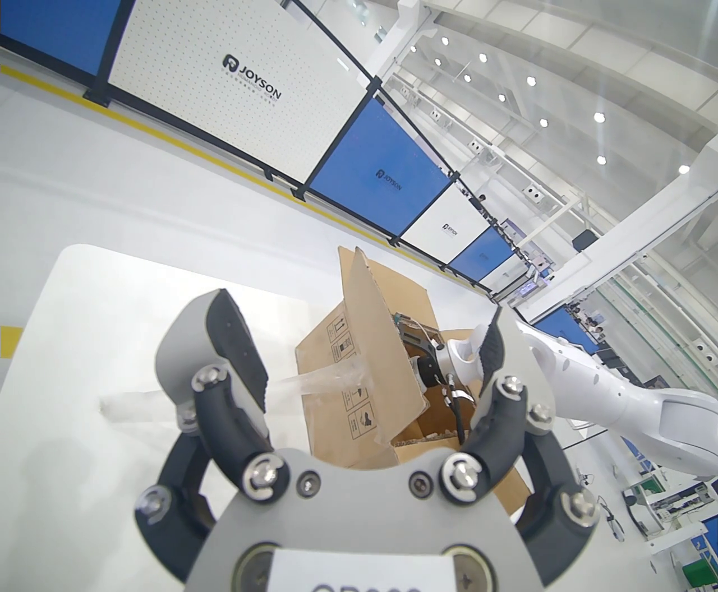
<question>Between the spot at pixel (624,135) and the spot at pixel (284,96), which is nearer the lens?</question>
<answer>The spot at pixel (284,96).</answer>
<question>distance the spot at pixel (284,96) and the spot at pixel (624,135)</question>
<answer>About 6.05 m.</answer>
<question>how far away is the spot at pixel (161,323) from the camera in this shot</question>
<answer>About 0.39 m.</answer>
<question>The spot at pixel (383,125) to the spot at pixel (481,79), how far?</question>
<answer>About 5.92 m.</answer>
